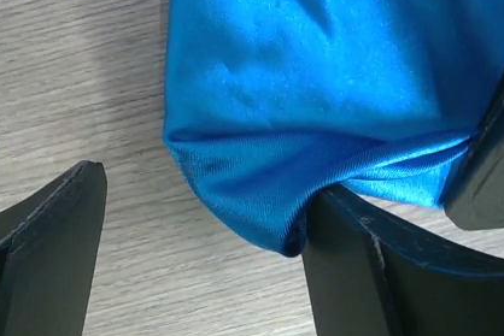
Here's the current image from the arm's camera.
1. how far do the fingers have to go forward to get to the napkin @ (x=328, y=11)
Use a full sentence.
Only counting the approach direction, the napkin @ (x=328, y=11) is forward of the fingertip plane by 0.040 metres.
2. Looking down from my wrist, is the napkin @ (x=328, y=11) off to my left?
No
